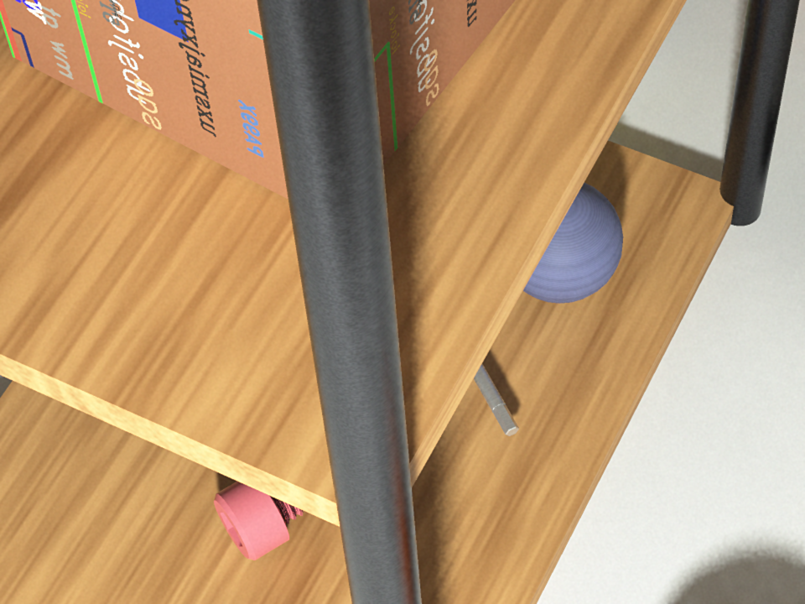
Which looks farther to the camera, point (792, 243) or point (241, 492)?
point (792, 243)

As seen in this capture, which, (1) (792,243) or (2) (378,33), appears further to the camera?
(1) (792,243)

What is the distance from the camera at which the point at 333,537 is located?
2.151ft

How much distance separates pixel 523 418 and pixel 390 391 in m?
0.308

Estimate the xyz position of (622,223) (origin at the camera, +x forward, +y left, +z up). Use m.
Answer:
(0.717, -0.079, 0.028)

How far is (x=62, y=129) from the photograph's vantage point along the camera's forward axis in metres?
0.491

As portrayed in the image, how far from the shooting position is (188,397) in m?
0.448

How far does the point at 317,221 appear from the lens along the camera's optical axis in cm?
32.2

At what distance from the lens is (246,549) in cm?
63.8

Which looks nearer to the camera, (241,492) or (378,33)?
(378,33)

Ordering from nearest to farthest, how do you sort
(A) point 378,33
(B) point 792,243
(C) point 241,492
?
1. (A) point 378,33
2. (C) point 241,492
3. (B) point 792,243

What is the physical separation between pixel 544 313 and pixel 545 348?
14 mm

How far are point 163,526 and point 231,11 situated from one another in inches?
10.81

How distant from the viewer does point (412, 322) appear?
0.456m

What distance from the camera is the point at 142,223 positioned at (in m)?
0.474

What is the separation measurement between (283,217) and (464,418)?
218 millimetres

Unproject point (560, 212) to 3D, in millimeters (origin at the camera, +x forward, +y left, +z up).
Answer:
(478, -38, 21)

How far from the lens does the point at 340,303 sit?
1.122 feet

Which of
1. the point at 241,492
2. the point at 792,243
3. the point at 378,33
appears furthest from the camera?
the point at 792,243

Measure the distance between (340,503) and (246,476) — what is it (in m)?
0.039

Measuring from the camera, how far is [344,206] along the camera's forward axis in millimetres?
319

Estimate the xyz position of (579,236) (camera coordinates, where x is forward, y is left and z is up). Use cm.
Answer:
(66.8, -5.9, 2.2)

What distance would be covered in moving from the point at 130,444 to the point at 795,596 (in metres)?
0.225
